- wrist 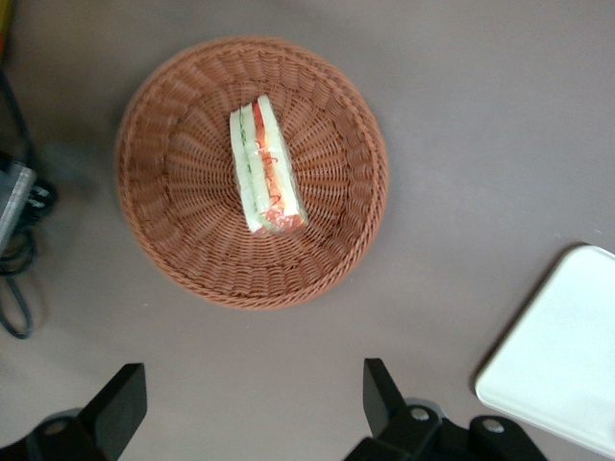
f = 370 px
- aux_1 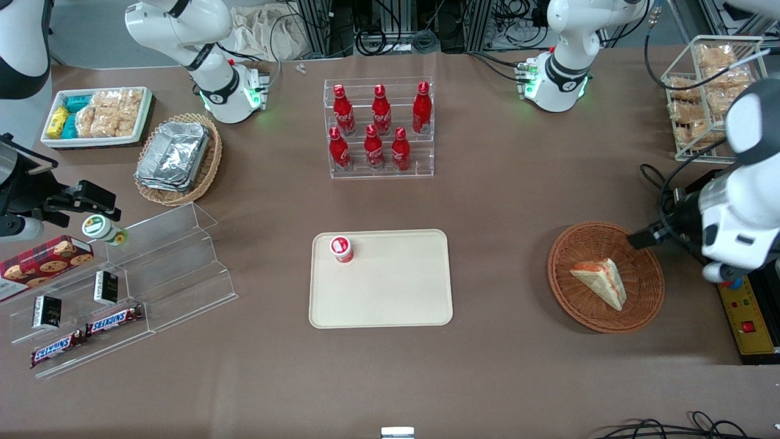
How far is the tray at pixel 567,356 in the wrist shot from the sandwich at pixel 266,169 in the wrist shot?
approx. 19.4 inches
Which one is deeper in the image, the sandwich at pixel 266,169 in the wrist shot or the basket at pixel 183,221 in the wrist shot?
the basket
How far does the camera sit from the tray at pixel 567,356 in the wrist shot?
approx. 20.4 inches
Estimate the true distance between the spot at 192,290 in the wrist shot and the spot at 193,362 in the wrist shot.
approx. 5.9 inches
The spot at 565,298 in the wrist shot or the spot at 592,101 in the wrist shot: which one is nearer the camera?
the spot at 592,101 in the wrist shot
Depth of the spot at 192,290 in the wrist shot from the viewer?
approx. 17.2 inches
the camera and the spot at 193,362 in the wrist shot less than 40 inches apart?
yes
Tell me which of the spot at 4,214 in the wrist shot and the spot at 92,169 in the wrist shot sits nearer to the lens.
the spot at 4,214 in the wrist shot
